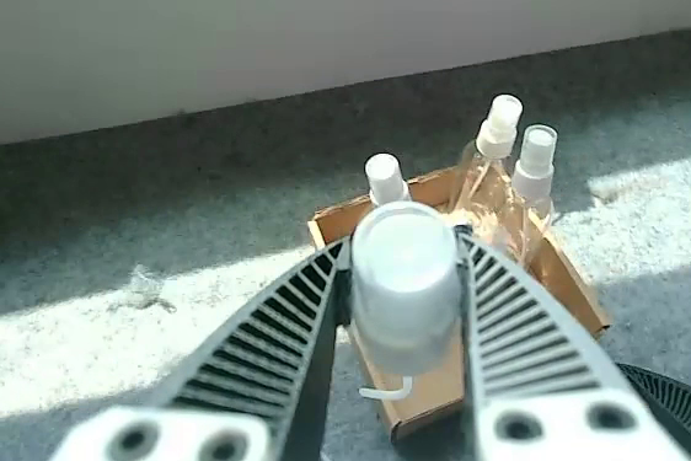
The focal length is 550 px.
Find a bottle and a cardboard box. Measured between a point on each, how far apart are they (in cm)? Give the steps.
Bottle: pixel (529, 210), depth ≈ 37.0 cm
Cardboard box: pixel (435, 397), depth ≈ 35.8 cm
Gap across the image ≈ 13.5 cm
Depth gap = 37.0 − 35.8 = 1.2 cm
Distance = √(gap across the image² + depth gap²) = √(13.5² + 1.2²) = 13.6 cm
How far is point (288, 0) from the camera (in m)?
0.437
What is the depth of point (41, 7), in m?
0.390
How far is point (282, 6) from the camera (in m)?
0.440
